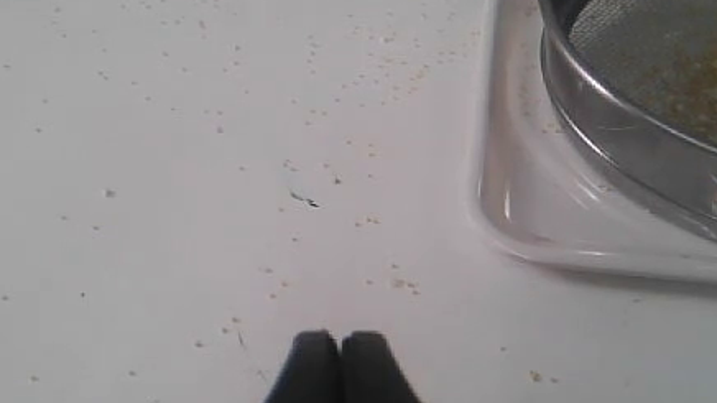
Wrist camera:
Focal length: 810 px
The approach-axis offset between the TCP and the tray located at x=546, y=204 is 19.1 cm.
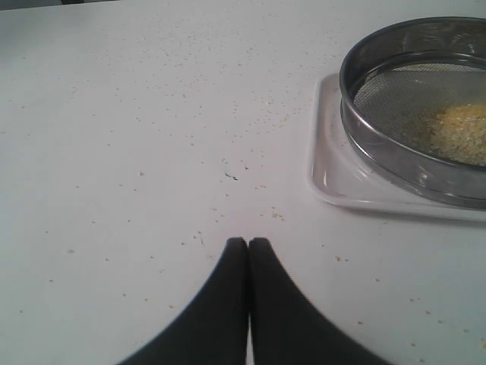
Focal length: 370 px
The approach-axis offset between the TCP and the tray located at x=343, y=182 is 18.8 cm.
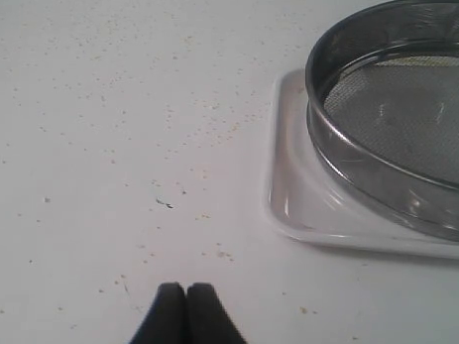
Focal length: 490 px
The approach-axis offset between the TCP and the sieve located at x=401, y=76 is 30.3 cm.
